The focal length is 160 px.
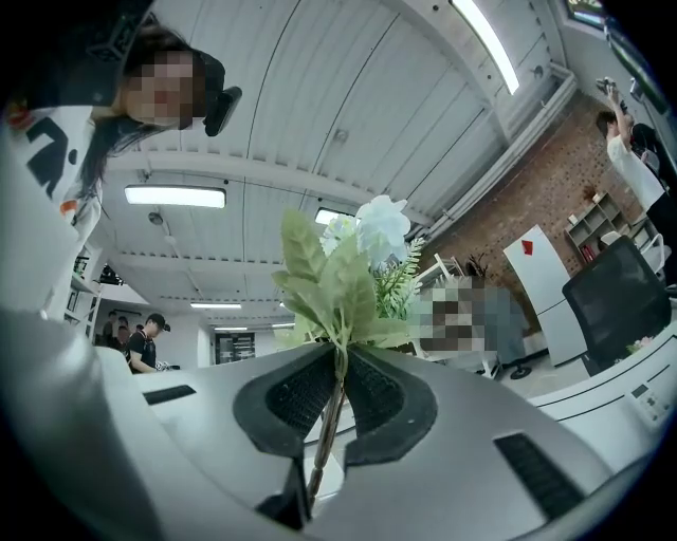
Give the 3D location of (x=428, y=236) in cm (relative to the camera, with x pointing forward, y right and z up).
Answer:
(266.9, 158.9, 51.5)

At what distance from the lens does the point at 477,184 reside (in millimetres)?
1794

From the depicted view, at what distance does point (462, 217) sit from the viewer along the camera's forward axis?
2.329 meters

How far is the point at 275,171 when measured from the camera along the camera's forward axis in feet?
4.796

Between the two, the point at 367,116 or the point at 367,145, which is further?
the point at 367,145

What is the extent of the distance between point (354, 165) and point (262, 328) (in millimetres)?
5049

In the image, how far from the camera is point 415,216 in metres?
2.481

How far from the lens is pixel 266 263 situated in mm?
2891

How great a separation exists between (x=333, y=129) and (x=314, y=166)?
446mm

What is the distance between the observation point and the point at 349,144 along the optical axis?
4.771 ft

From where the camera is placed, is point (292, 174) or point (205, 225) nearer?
point (292, 174)

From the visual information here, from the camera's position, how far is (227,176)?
1.390 m

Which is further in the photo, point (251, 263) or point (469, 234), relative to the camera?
point (251, 263)

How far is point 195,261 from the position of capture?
2.288 m

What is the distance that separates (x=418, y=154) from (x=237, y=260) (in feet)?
10.812

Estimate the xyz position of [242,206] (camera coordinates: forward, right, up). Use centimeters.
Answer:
(177.0, -124.0, 73.2)

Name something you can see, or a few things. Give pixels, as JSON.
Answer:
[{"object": "flowers", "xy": [339, 263]}]

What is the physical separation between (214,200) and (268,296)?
3.399 meters
